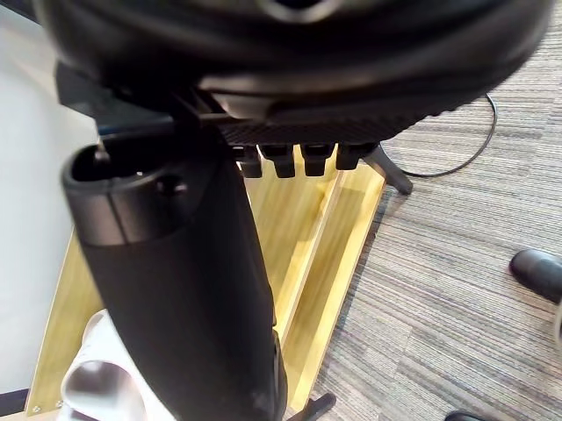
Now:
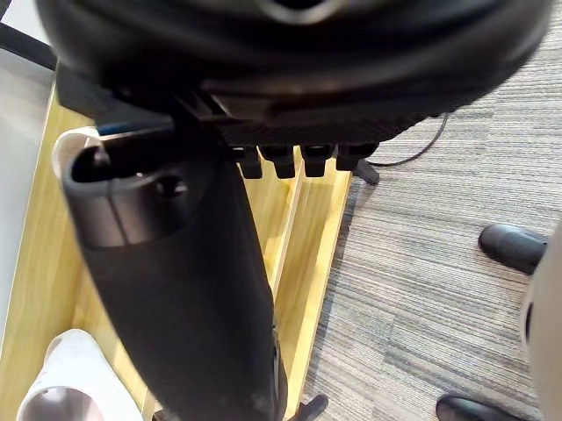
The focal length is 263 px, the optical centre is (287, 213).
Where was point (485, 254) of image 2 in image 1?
[514, 279]
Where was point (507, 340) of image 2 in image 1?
[525, 367]
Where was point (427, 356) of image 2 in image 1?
[441, 371]
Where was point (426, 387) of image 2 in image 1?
[436, 401]
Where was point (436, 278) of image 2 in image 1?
[461, 296]
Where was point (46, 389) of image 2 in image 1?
[88, 362]
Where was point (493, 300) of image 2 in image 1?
[516, 325]
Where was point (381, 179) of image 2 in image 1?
[414, 189]
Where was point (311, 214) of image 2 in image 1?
[339, 218]
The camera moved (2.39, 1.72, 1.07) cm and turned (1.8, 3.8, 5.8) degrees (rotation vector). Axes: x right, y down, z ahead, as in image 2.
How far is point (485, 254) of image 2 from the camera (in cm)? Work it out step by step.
Same point in image 1: (514, 279)
Lens distortion: small
Corrected for the turn = (514, 279) rotated by (-1.8, -3.8, -5.8) degrees = (492, 263)
Disparity in y = 263 - 254 = 9 px, too small to triangulate
Depth ≈ 48.1 cm
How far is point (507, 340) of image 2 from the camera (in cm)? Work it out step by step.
Same point in image 1: (525, 367)
Lens distortion: small
Corrected for the turn = (525, 367) rotated by (-1.8, -3.8, -5.8) degrees = (512, 346)
Disparity in y = 346 - 340 = 6 px, too small to triangulate
Depth ≈ 44.5 cm
